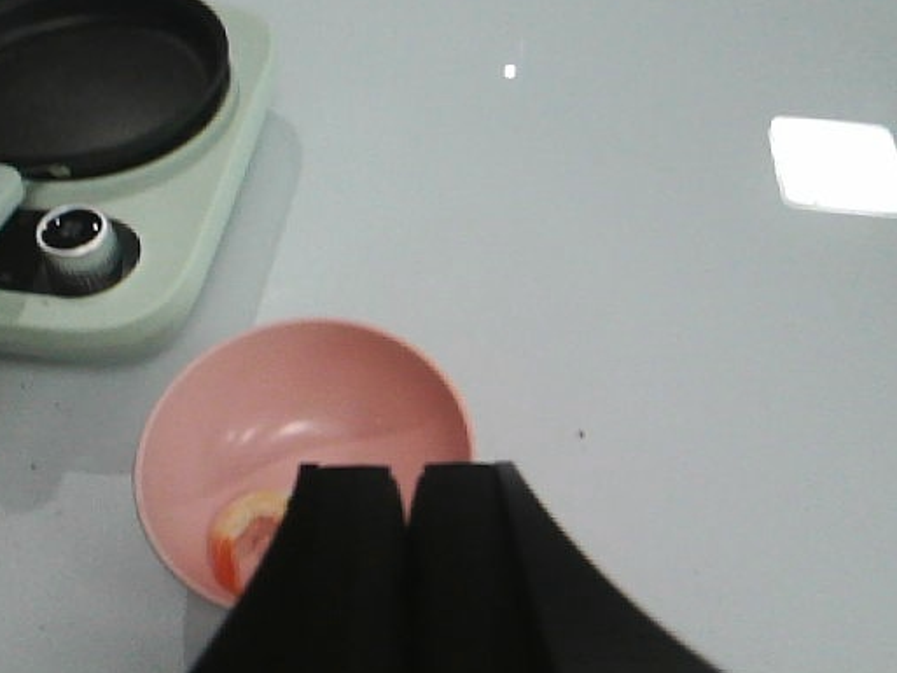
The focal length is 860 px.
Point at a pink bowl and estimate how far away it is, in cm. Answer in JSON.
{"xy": [310, 390], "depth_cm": 39.9}
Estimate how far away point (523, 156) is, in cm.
53.8
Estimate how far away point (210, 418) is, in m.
0.38
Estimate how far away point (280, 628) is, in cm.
7.9
